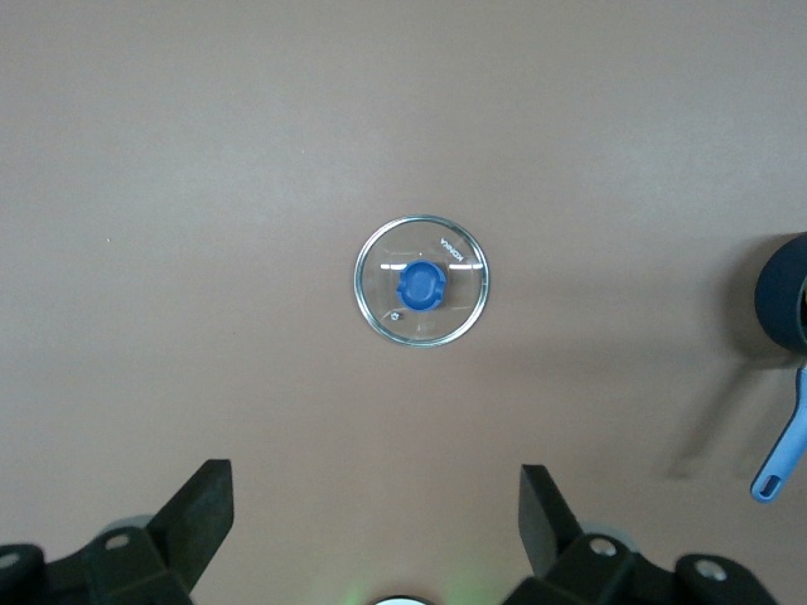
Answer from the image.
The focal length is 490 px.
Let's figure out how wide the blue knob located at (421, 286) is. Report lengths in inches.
2.0 in.
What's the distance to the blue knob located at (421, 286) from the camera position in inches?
22.7 in.
